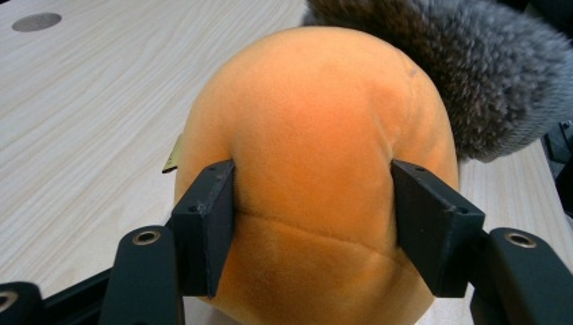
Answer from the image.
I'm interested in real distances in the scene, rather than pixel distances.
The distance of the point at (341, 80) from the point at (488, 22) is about 86mm.
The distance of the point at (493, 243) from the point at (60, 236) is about 206mm.
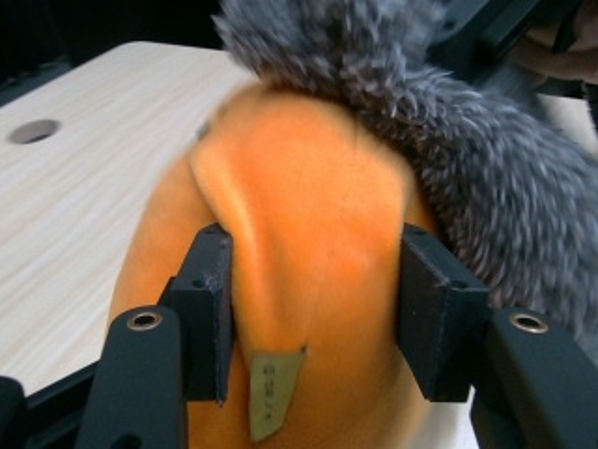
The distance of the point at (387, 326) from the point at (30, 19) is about 2313mm.
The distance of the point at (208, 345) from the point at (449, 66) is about 94mm.
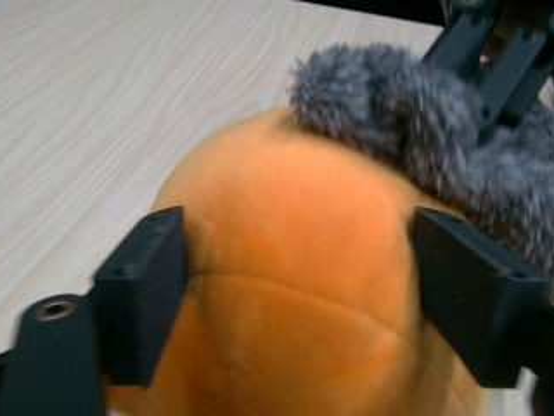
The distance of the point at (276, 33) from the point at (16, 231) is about 293mm.
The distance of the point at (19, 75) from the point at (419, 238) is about 346mm.
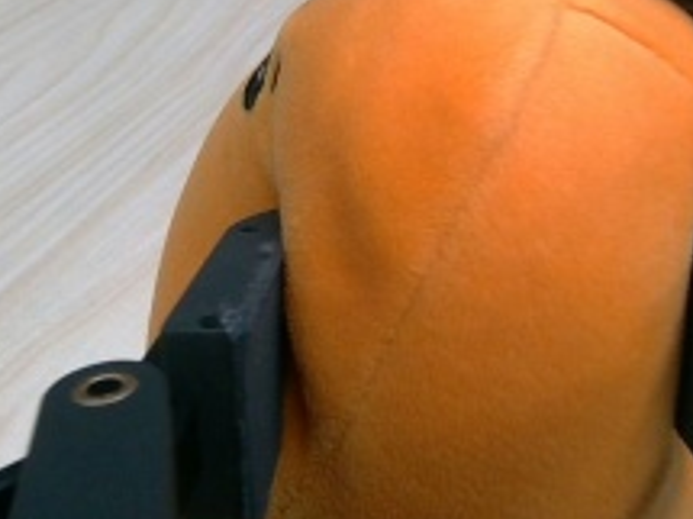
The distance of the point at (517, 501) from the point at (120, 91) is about 263mm.
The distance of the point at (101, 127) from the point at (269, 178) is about 204mm.
